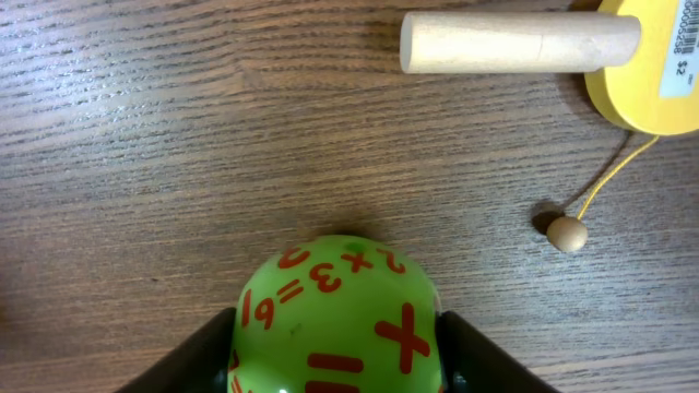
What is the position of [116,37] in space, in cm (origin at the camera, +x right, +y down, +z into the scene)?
(-6.7, -4.6, 10.2)

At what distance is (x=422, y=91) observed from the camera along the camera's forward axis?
4.21 inches

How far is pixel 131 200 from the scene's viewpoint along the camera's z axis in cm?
11.9

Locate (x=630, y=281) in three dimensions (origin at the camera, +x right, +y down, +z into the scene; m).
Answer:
(0.104, 0.031, 0.129)

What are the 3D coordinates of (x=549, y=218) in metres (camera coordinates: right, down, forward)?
(0.070, 0.008, 0.121)

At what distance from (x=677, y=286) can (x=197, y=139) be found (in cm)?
17.8

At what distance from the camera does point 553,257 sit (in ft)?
0.41

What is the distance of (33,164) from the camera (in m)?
0.12

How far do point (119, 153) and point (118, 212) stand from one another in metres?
0.02

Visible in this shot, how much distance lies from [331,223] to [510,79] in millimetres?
72

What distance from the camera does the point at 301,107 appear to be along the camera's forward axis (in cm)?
10.9

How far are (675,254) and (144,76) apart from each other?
18.8 cm

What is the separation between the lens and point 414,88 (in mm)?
107

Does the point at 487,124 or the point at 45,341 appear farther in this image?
the point at 45,341

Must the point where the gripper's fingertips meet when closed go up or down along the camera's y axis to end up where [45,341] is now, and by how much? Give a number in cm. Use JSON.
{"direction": "down", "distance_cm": 2.3}

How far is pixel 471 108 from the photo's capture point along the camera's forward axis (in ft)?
0.36

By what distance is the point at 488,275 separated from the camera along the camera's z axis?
0.420 feet

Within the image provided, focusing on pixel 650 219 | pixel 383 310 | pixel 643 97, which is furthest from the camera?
pixel 650 219

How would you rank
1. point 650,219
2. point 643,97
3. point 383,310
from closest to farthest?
point 383,310
point 643,97
point 650,219

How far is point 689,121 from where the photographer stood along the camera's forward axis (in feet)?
0.33

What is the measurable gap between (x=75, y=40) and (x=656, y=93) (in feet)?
0.54

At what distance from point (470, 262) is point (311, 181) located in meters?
0.06

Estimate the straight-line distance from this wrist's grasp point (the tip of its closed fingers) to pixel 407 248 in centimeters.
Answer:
4.0

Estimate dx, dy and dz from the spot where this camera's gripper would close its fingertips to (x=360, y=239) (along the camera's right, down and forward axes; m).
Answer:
(0.004, -0.023, 0.004)

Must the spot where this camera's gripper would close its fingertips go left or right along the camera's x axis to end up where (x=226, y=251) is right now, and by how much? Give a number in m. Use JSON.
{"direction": "left", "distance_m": 0.042}

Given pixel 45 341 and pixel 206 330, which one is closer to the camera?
pixel 206 330

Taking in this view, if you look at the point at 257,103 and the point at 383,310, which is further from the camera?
the point at 257,103
